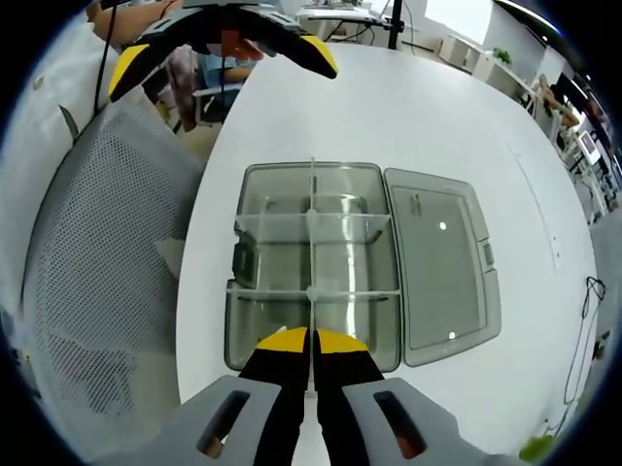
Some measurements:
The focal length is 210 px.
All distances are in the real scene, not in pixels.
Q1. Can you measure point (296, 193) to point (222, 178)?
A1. 9.7 centimeters.

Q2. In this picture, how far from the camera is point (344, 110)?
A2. 26.2 centimeters.

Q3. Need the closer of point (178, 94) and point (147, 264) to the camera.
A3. Point (147, 264).

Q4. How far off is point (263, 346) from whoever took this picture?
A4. 8.3 centimeters.

